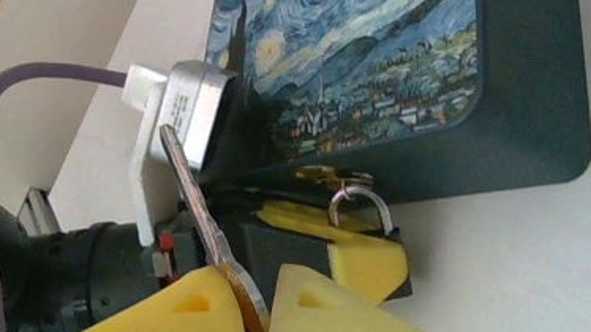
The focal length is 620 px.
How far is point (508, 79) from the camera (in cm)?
19.8
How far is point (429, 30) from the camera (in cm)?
21.6
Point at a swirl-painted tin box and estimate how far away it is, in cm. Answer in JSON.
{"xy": [402, 40], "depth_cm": 22.5}
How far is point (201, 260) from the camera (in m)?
0.235
